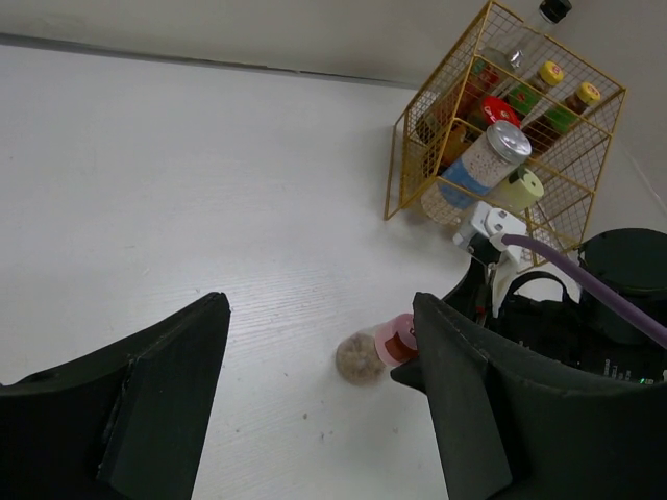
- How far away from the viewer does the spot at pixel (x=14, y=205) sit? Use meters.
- about 0.389 m
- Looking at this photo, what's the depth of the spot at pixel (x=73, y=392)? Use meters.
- about 0.061 m
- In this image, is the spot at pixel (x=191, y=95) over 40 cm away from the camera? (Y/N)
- Y
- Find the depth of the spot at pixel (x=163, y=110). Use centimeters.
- about 51.1 cm
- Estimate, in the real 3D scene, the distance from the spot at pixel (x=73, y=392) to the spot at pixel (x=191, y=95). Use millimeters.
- about 556 mm
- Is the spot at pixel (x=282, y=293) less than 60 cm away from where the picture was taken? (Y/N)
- Y
